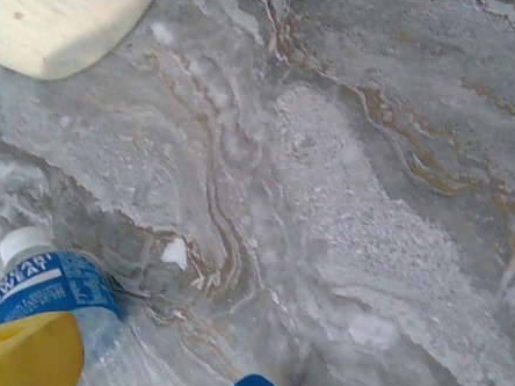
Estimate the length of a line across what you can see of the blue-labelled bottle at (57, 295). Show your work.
Actual span ≈ 7.3 cm
Edge pixels: (5, 272), (122, 323)
Apparent span = √((122 − 5)² + (323 − 272)²) = 128 px
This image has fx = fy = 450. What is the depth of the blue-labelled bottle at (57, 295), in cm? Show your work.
Depth = focal length × actual span ÷ apparent span = 450 × 7.3 ÷ 128 = 25.7 cm
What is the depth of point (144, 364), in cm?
26.9
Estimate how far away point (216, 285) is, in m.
0.263
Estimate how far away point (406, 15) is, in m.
0.263
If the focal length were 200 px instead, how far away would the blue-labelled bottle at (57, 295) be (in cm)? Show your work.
Depth = focal length × actual span ÷ apparent span = 200 × 7.3 ÷ 128 = 11.4 cm
